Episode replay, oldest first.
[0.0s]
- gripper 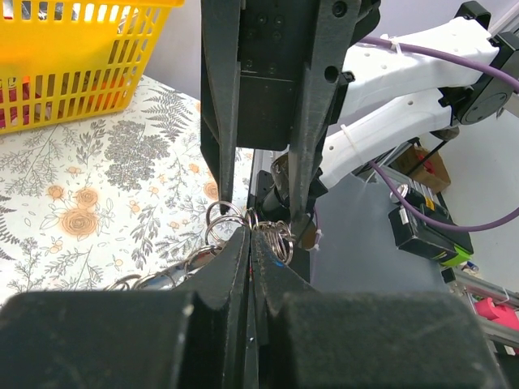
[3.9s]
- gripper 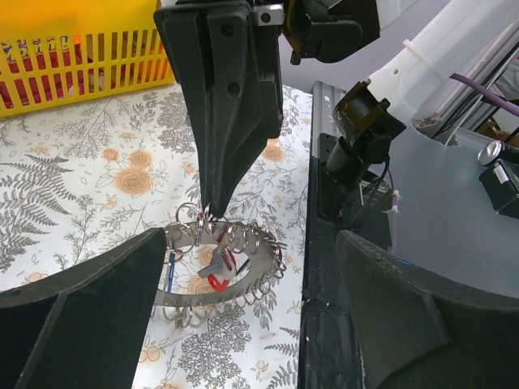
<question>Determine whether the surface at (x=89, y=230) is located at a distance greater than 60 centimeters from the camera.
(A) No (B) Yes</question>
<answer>(A)</answer>
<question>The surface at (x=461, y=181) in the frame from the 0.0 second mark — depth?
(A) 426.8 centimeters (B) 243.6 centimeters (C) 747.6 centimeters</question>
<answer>(B)</answer>
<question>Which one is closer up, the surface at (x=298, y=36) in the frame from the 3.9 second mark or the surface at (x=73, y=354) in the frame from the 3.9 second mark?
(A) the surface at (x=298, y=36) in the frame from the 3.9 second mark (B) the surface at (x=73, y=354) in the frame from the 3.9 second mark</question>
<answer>(B)</answer>
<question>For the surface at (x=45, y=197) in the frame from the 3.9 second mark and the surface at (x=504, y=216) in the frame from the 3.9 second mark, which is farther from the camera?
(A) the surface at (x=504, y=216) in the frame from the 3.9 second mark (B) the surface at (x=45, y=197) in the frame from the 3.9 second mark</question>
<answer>(A)</answer>
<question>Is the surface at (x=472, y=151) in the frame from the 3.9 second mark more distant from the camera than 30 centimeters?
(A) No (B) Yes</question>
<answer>(B)</answer>
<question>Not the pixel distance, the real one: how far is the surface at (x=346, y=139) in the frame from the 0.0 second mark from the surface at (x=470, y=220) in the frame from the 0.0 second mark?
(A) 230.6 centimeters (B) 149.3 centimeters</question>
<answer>(A)</answer>
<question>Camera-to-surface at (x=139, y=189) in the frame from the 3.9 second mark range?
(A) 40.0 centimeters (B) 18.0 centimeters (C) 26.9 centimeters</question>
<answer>(A)</answer>
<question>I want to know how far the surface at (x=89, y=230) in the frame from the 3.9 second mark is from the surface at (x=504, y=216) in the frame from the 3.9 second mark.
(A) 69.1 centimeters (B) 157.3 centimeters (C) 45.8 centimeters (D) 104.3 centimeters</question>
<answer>(A)</answer>
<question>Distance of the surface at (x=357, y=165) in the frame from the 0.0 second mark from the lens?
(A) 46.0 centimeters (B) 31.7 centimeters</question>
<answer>(A)</answer>
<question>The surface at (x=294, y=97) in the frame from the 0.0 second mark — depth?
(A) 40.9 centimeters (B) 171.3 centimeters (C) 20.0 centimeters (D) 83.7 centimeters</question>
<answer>(C)</answer>
